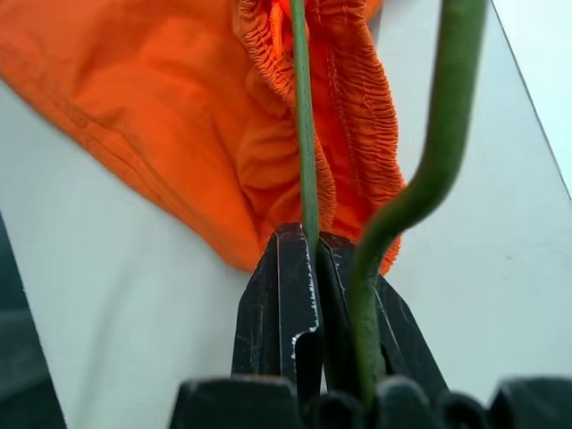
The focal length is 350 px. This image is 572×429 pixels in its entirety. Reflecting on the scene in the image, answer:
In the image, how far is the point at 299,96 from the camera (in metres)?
0.095

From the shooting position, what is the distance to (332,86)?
11.7 cm

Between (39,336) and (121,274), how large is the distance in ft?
0.183

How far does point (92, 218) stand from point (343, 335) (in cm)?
19.9

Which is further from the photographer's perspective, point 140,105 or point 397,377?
point 140,105

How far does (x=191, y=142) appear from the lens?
0.208 meters

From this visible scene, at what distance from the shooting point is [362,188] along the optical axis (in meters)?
0.123

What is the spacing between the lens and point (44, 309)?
0.668 ft

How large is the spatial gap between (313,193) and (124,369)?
0.598ft

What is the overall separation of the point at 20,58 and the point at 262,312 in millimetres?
231

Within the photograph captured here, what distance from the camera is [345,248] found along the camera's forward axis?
0.248 feet

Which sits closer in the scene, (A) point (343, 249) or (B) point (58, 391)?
(A) point (343, 249)

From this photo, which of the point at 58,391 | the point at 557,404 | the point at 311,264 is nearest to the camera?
the point at 557,404

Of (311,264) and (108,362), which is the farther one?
(108,362)

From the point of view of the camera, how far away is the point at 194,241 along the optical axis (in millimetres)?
220

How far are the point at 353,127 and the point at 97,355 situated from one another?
0.637 ft

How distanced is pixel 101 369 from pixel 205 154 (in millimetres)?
140

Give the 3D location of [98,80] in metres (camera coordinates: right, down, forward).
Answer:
(-0.108, -0.078, 0.208)

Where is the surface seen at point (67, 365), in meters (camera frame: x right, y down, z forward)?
(-0.124, 0.088, 0.202)

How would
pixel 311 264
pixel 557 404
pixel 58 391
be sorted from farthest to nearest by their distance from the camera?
pixel 58 391 → pixel 311 264 → pixel 557 404

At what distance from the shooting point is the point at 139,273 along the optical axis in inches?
8.45

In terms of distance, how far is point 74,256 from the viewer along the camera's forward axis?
21.0 cm

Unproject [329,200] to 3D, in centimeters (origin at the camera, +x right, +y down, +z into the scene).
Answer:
(1.6, -0.4, 11.5)
